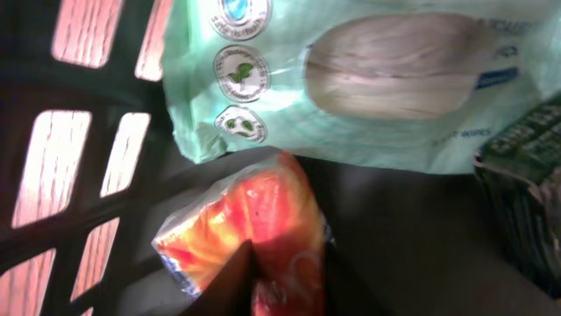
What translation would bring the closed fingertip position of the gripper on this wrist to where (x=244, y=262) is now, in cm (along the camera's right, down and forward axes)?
(-1.0, -0.4, -1.5)

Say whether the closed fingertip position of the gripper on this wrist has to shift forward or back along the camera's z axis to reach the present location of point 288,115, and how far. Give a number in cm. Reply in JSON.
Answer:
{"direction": "back", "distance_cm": 2.2}

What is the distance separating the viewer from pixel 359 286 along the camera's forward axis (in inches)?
2.63

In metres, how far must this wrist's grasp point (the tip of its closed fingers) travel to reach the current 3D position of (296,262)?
0.02

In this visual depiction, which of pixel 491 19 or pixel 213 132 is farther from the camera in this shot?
pixel 213 132

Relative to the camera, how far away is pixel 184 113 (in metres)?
0.08

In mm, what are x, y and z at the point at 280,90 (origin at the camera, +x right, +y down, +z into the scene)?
(-1, -16, 69)

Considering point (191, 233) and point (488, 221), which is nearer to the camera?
point (191, 233)

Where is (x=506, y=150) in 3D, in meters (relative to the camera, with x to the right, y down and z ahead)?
(0.063, -0.002, 0.080)

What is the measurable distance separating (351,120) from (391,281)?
0.07m

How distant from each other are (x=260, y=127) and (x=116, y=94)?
36mm

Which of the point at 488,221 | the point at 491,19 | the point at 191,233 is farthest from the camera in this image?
the point at 488,221

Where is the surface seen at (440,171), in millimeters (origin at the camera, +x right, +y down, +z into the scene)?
(51, 4, 92)

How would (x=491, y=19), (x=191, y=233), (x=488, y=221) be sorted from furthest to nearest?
(x=488, y=221)
(x=191, y=233)
(x=491, y=19)

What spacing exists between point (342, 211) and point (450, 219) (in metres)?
0.04

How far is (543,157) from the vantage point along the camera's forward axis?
72mm

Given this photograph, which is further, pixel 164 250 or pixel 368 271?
pixel 368 271

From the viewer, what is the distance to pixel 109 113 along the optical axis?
68 millimetres

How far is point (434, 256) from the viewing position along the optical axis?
0.11 meters

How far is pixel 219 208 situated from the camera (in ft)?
0.27

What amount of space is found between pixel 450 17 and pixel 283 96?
0.133 ft

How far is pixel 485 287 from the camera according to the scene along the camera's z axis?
11.2cm

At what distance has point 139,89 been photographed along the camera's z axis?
0.246ft

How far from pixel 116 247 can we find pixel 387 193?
0.10m

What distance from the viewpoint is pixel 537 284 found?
0.330 ft

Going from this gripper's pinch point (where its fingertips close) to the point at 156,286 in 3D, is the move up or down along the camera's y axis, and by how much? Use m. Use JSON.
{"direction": "down", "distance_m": 0.019}

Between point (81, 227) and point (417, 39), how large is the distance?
0.319 feet
